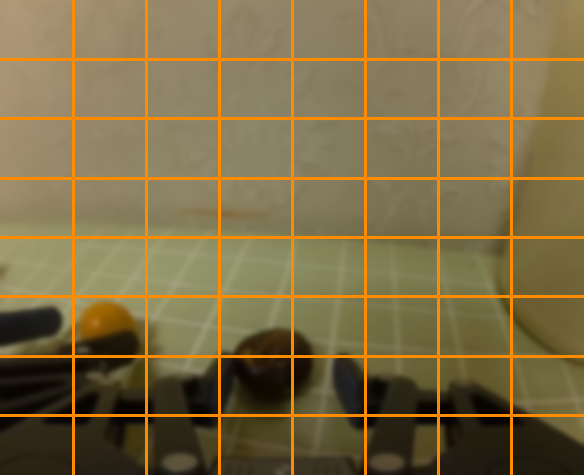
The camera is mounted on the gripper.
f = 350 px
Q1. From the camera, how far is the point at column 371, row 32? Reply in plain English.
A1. Measured from the camera, the point at column 371, row 32 is 221mm away.

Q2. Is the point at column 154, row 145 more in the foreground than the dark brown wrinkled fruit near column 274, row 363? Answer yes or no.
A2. no

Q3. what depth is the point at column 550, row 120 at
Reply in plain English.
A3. The point at column 550, row 120 sits 158mm from the camera.

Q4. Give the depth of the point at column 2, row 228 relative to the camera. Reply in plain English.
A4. Seen from the camera, the point at column 2, row 228 lies at a depth of 336mm.

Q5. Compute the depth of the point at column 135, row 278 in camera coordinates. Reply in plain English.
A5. The depth of the point at column 135, row 278 is 245mm.

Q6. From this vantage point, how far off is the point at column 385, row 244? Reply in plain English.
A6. The depth of the point at column 385, row 244 is 277mm.

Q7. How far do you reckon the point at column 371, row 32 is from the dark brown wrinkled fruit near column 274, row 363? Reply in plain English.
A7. The actual distance between the point at column 371, row 32 and the dark brown wrinkled fruit near column 274, row 363 is close to 228mm.

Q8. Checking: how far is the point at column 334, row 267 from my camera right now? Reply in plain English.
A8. The point at column 334, row 267 lies at roughly 251mm from the camera.

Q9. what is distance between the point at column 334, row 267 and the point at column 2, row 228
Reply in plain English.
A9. Taking depth into account, the point at column 334, row 267 and the point at column 2, row 228 are 406mm apart.

